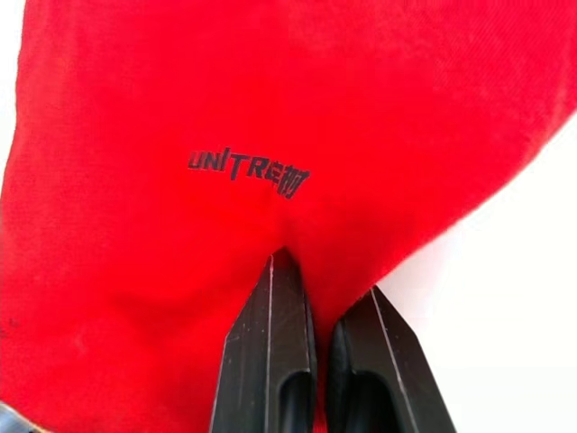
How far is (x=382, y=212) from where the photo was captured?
2.50 inches

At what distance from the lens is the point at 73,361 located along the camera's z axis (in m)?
0.123

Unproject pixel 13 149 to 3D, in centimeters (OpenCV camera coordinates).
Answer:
(-10.7, -2.5, 13.6)

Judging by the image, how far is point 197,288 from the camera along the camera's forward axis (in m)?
0.107

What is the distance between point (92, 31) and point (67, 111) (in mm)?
29

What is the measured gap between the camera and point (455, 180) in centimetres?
6.2

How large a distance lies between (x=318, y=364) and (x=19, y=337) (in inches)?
4.90

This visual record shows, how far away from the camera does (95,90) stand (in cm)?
12.0

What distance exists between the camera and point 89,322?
124mm

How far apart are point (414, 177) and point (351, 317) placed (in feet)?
0.091

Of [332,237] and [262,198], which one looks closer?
[332,237]

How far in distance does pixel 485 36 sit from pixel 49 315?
155mm

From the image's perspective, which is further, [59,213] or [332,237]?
[59,213]

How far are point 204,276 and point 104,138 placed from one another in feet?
0.194

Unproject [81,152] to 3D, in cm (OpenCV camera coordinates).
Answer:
(-7.2, -2.1, 12.2)

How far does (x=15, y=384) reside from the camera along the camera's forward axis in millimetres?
126

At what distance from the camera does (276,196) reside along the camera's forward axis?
0.089m

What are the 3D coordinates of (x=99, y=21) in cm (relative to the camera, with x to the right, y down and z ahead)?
(-6.4, -6.4, 11.8)

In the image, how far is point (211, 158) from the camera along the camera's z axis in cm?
10.2

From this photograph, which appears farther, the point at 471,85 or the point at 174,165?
the point at 174,165
